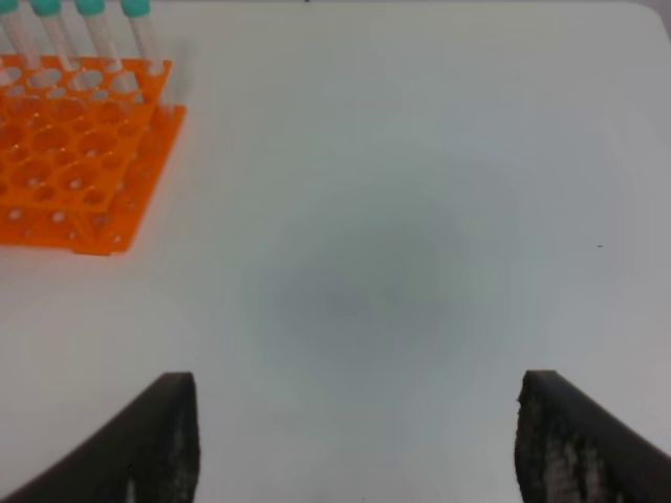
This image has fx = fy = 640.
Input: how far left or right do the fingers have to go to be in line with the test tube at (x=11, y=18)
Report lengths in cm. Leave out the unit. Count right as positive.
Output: -13.3
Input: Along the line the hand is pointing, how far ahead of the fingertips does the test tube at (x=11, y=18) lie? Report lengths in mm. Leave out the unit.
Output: 191
